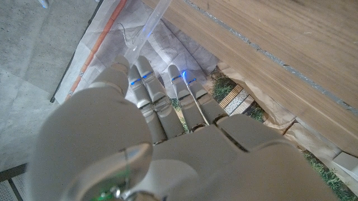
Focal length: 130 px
What depth does the camera see the point at (237, 105) at in centimeters?
Answer:
50.9
What depth does the camera see the point at (173, 60) at in centimeters?
Answer:
62.3
What depth does the camera see the point at (118, 13) at in centimeters?
Answer:
71.5
What depth does the camera see the point at (43, 28) at in centimeters?
Answer:
66.3
What depth does the camera see the point at (252, 99) at in centimeters?
Answer:
50.2
What depth does the camera see the point at (194, 37) at in centimeters?
Answer:
52.7
Give me the depth of the point at (304, 119). (in centimeters)
Answer:
43.1
